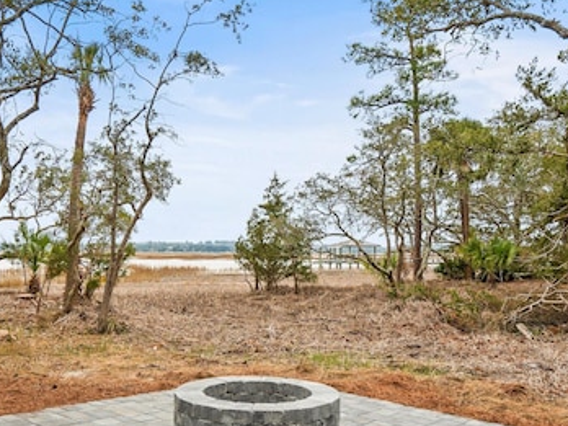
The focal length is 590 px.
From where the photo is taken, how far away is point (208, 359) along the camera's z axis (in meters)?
8.99

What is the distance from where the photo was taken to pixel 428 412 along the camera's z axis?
5.99 metres

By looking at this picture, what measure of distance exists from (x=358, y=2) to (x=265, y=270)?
334 inches

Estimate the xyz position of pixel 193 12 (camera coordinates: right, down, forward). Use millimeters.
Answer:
(-1592, -3498, 10590)

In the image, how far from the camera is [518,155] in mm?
12657

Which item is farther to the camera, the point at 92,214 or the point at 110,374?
the point at 92,214

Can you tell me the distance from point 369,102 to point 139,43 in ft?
28.9

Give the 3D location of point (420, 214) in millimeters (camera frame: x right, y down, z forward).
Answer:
(3687, 66, 16240)

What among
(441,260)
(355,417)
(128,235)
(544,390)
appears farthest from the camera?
(441,260)

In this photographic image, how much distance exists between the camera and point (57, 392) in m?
6.52

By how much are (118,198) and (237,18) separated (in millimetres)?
4501

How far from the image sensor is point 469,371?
823cm

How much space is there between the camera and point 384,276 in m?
16.2

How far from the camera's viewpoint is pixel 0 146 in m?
8.87

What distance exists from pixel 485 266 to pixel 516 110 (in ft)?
19.2

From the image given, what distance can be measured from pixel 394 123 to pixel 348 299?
491 cm

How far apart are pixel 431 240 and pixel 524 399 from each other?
401 inches

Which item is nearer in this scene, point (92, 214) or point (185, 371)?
point (185, 371)

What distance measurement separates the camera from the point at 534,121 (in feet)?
38.8

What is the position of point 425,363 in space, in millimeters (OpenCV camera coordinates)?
(2112, 2256, 8837)

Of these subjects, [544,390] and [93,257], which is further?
[93,257]

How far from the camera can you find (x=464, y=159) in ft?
50.1

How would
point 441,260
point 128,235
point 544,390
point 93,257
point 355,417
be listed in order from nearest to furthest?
point 355,417 < point 544,390 < point 128,235 < point 93,257 < point 441,260
